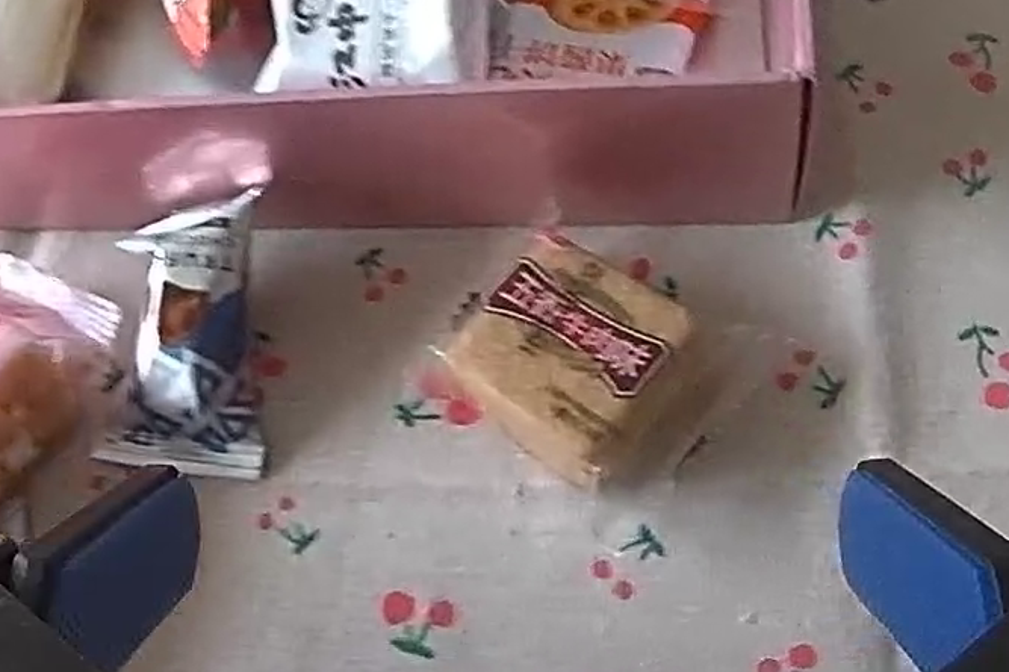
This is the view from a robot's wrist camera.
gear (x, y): Can't see any gear.
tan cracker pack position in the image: <574, 351>
